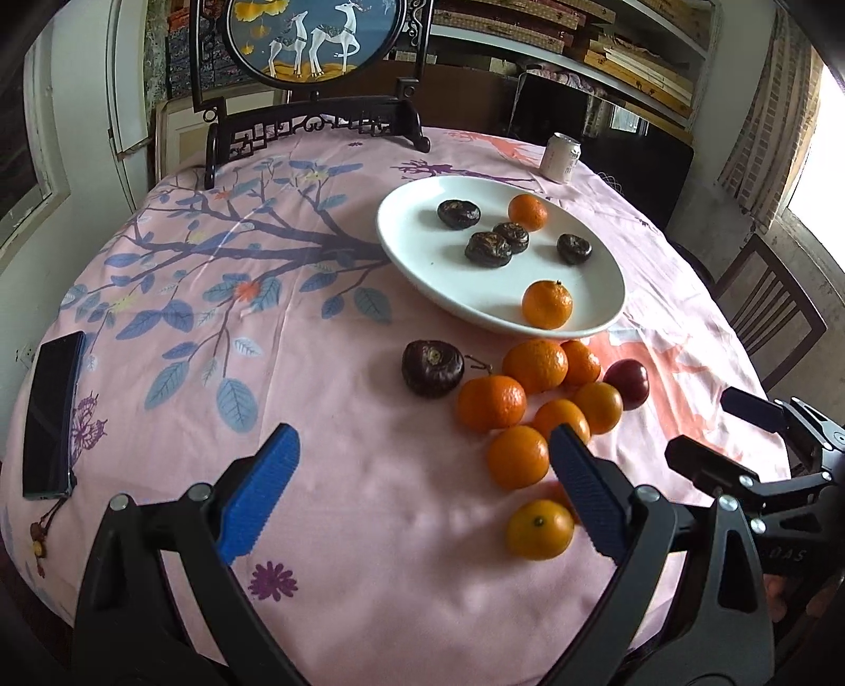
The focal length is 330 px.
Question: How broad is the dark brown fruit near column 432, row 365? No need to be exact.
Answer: Maybe 4 centimetres.

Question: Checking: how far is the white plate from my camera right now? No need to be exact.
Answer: 30 centimetres.

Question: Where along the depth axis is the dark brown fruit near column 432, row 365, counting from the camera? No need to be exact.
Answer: Looks like 20 centimetres.

